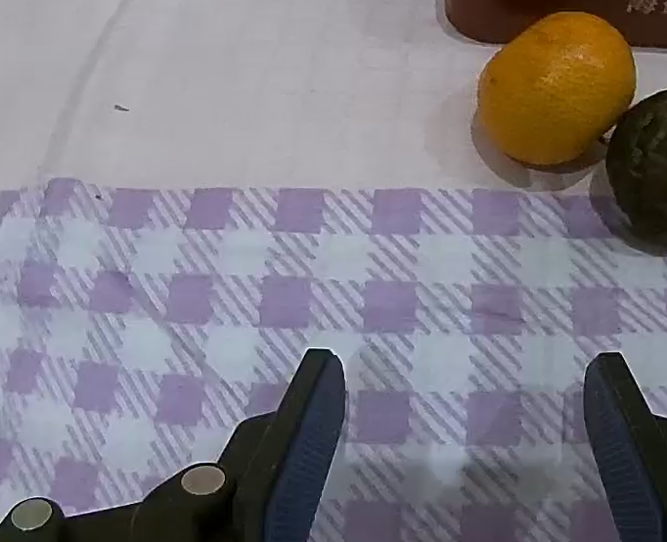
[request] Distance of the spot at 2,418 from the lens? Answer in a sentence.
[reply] The spot at 2,418 sits 14.9 centimetres from the camera.
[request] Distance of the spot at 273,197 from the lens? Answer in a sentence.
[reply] The spot at 273,197 sits 16.1 centimetres from the camera.
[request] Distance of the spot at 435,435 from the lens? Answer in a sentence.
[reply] The spot at 435,435 sits 13.3 centimetres from the camera.
